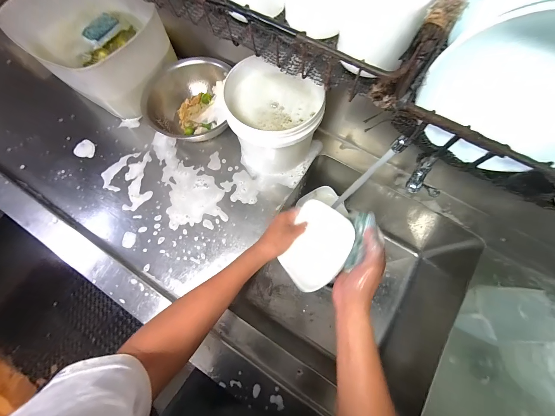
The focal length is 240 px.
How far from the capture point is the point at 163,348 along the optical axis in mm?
335

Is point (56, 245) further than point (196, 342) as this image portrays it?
Yes

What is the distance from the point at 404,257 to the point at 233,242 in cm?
65.0

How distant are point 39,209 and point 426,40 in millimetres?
875

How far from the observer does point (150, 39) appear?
59.9 centimetres

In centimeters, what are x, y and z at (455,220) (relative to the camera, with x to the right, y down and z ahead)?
(45.6, 3.3, 61.2)

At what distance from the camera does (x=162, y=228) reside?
62.9cm

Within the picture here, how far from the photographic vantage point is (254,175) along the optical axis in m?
0.664

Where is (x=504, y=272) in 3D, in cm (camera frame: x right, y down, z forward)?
(57.1, 16.4, 60.3)

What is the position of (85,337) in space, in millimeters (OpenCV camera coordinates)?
(-1046, 704, 1303)

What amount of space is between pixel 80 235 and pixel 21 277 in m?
1.082

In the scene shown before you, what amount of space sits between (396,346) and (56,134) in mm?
1210

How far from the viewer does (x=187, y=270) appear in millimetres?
596

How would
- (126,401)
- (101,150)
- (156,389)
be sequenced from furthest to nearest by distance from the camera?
(101,150)
(156,389)
(126,401)

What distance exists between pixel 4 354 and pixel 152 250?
4.887 ft

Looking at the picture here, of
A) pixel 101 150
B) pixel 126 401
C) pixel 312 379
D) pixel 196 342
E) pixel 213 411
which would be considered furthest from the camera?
pixel 101 150

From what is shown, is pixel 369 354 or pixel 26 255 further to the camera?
pixel 26 255

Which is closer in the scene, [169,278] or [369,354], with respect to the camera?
[369,354]

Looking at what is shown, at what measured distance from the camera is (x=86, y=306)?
4.322 feet

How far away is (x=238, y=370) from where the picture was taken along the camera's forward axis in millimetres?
501

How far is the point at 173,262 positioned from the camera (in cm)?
60.1

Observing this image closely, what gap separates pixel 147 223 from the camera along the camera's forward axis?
63.1cm

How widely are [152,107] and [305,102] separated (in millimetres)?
426
